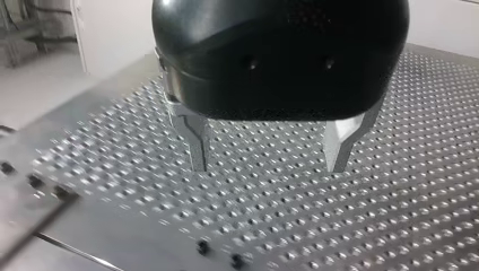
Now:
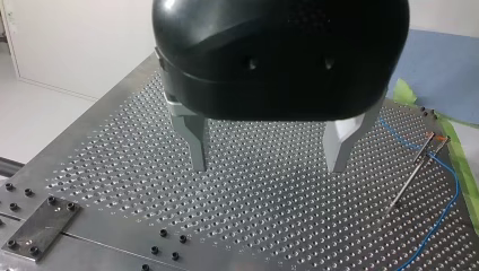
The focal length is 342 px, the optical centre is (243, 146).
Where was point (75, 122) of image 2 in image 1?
[99, 83]
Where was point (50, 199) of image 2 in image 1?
[32, 178]
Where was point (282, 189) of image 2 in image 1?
[407, 185]
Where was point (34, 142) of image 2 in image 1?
hidden
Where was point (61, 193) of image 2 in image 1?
[52, 171]
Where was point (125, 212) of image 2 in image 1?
[145, 206]
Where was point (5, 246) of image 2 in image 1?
out of view
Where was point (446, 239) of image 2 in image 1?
out of view
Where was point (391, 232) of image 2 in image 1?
out of view
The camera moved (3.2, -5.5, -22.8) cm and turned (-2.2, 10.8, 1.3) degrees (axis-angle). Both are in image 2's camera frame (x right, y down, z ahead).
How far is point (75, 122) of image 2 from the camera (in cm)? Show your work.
Same point in image 1: (99, 83)
Lens distortion: small
With the camera's turn undone = (99, 83) rotated by (2.2, -10.8, -1.3) degrees = (12, 66)
Disparity in x = 12 - 75 = -63 px
Pixels from centre = 12 - 243 = -231 px
Depth = (focal length * move right - pixels from centre * move ahead) / disparity = (342 * 3.2 - (-231) * (-22.8)) / (-63) = (1094.4 - 5266.8) / (-63) = -4172.4 / (-63) = 66.2 cm
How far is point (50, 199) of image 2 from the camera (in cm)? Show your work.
Same point in image 1: (32, 178)
Lens distortion: small
With the camera's turn undone = (32, 178) rotated by (2.2, -10.8, -1.3) degrees = (-68, 175)
Disparity in x = -68 - 50 = -118 px
Pixels from centre = -68 - 243 = -311 px
Depth = (focal length * move right - pixels from centre * move ahead) / disparity = (342 * 3.2 - (-311) * (-22.8)) / (-118) = (1094.4 - 7090.8) / (-118) = -5996.4 / (-118) = 50.8 cm
